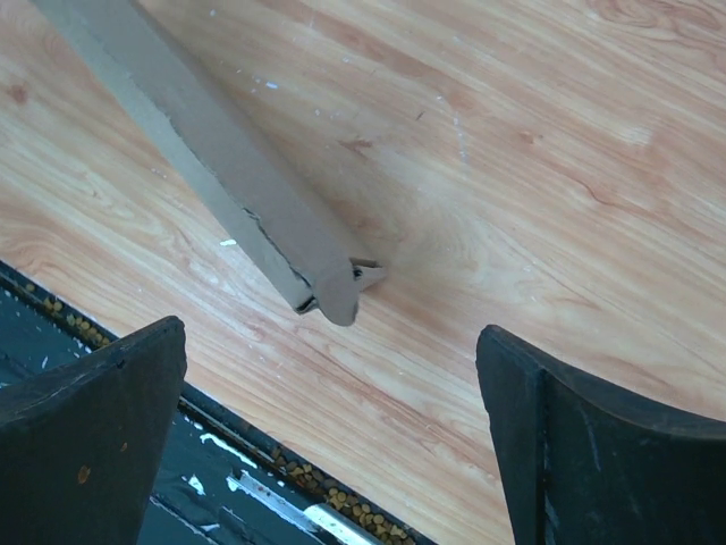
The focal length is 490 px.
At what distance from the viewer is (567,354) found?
0.32 metres

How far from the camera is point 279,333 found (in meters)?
0.34

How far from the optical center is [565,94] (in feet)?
1.04

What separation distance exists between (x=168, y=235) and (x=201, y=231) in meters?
0.03

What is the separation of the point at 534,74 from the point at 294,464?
1.015ft

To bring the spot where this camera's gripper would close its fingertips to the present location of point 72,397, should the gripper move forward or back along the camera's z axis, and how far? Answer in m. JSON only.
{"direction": "back", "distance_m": 0.062}

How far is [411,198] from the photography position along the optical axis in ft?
1.07

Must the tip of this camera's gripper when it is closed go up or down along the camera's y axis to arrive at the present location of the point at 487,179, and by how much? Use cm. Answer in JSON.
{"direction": "up", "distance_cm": 7.8}

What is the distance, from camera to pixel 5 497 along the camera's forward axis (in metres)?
0.07

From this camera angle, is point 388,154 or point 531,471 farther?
point 388,154

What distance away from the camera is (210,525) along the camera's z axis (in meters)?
0.34

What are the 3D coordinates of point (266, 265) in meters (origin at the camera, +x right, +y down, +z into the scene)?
(-0.039, -0.003, 0.193)

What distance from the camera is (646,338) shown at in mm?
311

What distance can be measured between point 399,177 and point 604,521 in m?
0.27

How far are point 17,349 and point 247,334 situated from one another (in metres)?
0.18

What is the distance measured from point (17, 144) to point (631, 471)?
43.3 centimetres

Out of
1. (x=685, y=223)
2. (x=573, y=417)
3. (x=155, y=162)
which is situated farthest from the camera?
(x=155, y=162)

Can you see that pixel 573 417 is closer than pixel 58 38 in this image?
Yes

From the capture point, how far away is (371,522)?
0.34 meters

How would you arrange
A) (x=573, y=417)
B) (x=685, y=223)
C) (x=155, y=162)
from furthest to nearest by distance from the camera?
(x=155, y=162) > (x=685, y=223) > (x=573, y=417)

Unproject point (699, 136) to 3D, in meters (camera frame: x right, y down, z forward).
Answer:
(0.211, -0.085, 0.308)

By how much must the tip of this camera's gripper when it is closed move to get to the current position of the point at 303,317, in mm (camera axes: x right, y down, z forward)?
(-31, 13, 184)

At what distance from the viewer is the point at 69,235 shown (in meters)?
0.35

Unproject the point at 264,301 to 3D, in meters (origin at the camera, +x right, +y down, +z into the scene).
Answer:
(-0.068, 0.020, 0.336)

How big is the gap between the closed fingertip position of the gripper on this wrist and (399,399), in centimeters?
19.3

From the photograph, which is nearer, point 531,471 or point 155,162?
point 531,471

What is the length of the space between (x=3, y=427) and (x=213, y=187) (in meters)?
0.13
